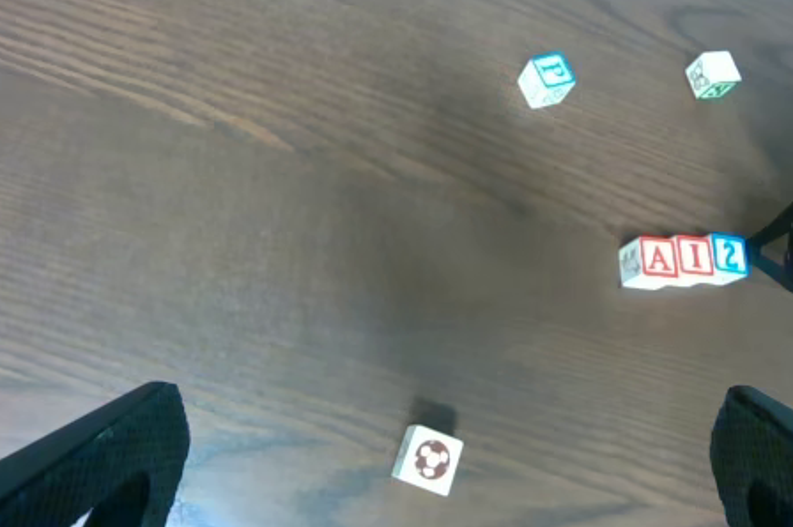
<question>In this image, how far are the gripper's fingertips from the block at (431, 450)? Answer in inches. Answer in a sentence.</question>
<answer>Distance from the claw tips to the block at (431, 450) is estimated at 10.0 inches.</answer>
